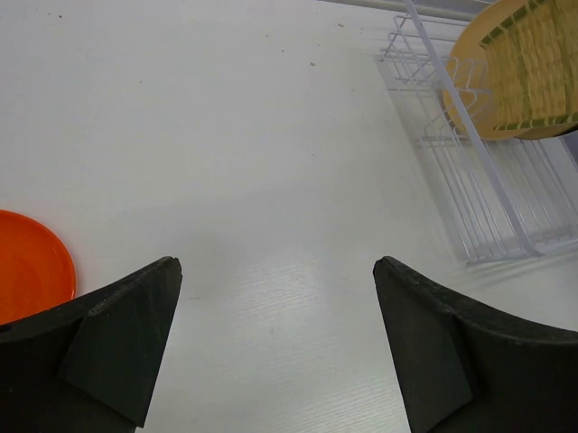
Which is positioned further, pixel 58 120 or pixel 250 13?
pixel 250 13

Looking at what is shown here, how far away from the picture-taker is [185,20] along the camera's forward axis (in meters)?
0.482

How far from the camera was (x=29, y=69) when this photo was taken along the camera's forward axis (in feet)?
1.245

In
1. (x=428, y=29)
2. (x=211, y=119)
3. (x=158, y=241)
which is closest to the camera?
(x=158, y=241)

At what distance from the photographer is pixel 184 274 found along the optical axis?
1.156ft

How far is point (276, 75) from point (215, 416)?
427 millimetres

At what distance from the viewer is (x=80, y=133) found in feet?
1.218

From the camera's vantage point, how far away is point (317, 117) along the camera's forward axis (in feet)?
1.616

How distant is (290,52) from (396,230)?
1.001 ft

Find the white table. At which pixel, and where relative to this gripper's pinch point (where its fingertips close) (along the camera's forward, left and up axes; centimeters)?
(226, 135), offset (28.2, 7.4, 12.2)

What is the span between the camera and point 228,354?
338 millimetres

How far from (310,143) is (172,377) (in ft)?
1.042

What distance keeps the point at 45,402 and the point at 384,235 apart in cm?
42.0

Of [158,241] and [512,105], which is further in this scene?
[512,105]

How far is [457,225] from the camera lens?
50.5 cm

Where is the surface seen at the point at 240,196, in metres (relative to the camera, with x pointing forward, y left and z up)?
(0.406, 0.058, 0.030)

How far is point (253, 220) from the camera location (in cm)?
40.0

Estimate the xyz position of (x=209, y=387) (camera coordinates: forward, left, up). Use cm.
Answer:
(32.2, 7.5, -15.2)
